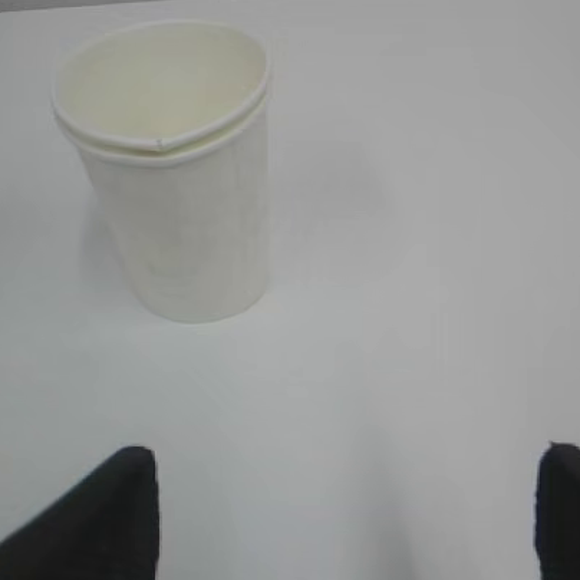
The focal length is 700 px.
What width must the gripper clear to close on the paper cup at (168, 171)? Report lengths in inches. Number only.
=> 2.2
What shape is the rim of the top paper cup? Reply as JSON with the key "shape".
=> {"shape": "round"}
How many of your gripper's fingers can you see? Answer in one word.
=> Two
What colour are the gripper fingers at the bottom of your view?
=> Black
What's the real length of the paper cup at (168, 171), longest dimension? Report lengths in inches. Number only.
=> 4.0
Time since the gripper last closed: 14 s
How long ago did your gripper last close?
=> My gripper last closed 14 seconds ago.
